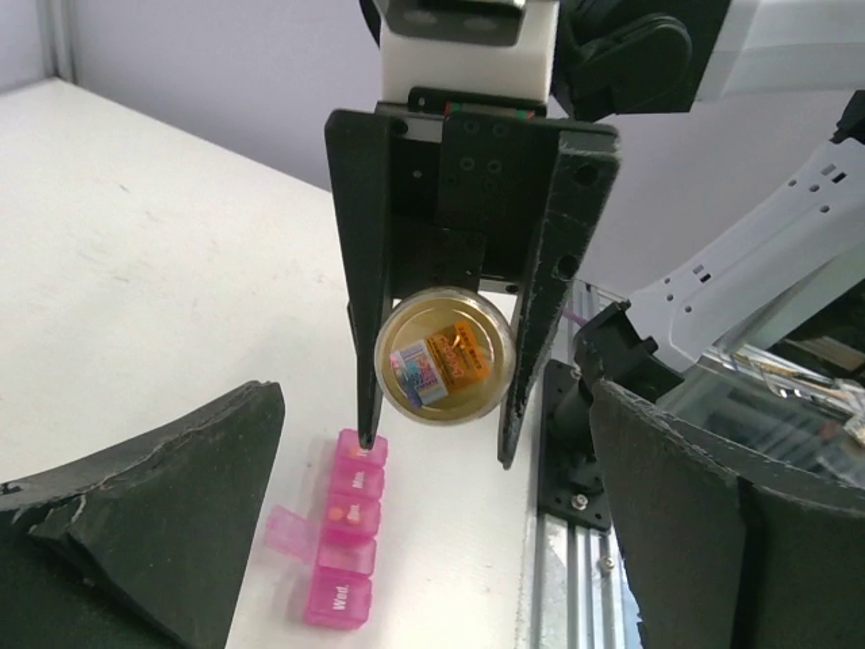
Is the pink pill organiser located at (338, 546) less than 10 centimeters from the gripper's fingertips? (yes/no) No
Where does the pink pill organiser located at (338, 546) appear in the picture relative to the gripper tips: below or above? Below
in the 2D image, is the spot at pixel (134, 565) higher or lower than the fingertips Lower
